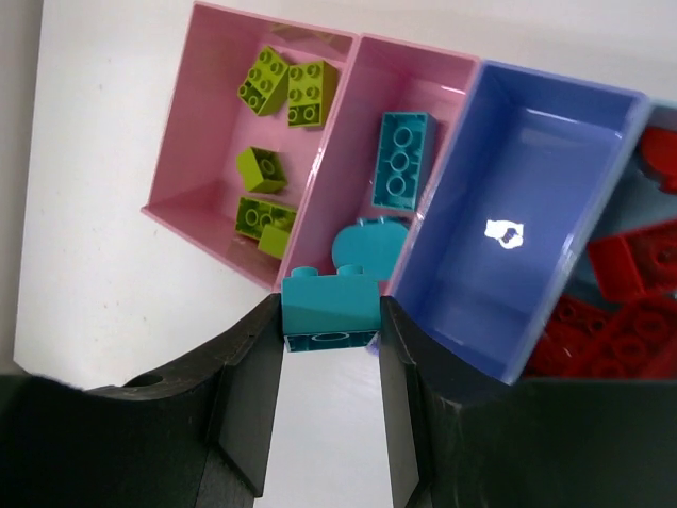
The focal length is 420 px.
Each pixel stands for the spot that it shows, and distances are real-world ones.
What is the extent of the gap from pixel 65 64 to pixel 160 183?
0.330 m

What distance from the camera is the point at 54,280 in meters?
0.565

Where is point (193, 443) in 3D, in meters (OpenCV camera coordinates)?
(-0.021, 0.028, 0.062)

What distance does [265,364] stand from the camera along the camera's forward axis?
0.362 feet

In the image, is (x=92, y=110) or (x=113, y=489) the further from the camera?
(x=92, y=110)

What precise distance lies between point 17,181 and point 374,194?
57.1 centimetres

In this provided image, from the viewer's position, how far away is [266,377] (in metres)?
0.112

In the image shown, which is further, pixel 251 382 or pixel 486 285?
pixel 486 285

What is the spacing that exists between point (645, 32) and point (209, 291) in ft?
1.259

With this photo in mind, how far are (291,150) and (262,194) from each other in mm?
47

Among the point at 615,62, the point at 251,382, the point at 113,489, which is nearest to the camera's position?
the point at 113,489

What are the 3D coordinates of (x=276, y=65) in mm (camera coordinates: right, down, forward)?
(-49, -148, 326)

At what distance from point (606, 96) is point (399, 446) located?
7.24 inches

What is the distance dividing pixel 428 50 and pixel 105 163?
0.423 metres

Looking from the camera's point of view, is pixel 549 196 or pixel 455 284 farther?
pixel 455 284

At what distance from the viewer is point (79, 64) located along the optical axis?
514 mm

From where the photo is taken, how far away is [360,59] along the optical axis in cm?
24.1

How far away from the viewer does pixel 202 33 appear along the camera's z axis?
0.315 metres

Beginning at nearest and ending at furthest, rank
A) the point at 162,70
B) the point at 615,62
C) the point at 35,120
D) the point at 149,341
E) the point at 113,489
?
1. the point at 113,489
2. the point at 615,62
3. the point at 162,70
4. the point at 149,341
5. the point at 35,120

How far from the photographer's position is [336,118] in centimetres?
24.8

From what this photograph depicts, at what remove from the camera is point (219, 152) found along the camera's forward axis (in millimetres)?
376

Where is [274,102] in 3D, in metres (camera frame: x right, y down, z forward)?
(-0.052, -0.123, 0.340)

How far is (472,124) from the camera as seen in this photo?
0.718ft
